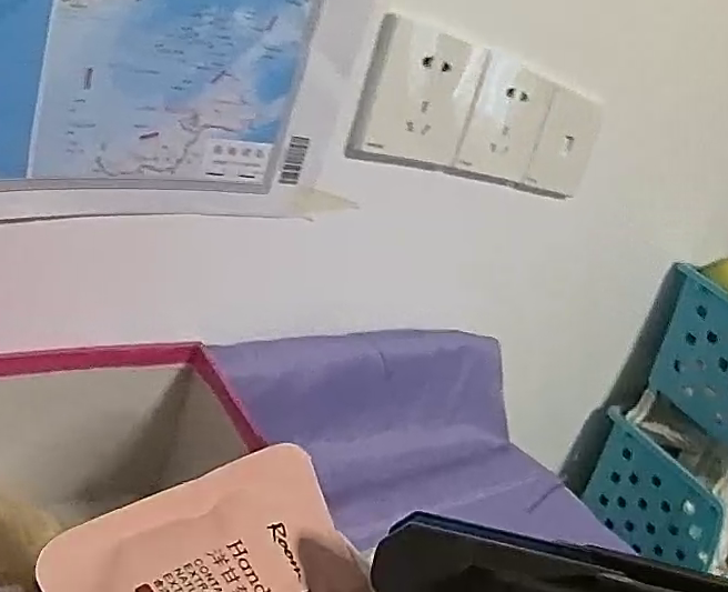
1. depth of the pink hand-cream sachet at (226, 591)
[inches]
5
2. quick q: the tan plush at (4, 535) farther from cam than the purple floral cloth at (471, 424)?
no
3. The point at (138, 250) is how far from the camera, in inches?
13
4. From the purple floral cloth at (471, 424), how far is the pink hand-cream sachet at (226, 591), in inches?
18
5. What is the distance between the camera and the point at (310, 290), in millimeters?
427
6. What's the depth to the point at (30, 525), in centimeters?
23
